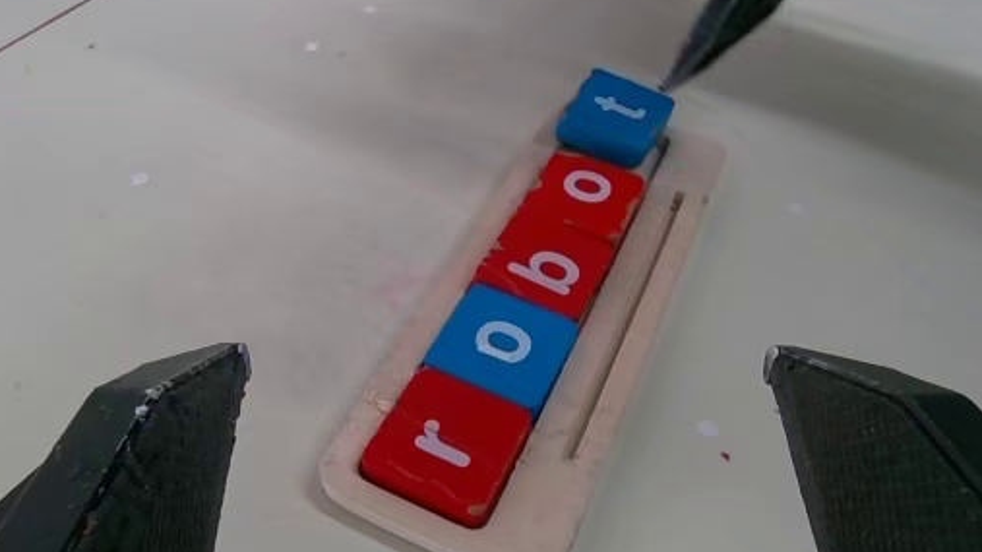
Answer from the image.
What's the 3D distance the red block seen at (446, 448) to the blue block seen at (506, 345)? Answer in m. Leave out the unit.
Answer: 0.034
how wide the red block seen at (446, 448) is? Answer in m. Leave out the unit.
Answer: 0.031
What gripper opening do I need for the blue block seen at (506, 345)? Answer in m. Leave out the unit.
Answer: 0.032
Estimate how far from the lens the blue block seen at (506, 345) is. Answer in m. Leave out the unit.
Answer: 0.198
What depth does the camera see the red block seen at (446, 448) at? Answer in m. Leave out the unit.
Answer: 0.179
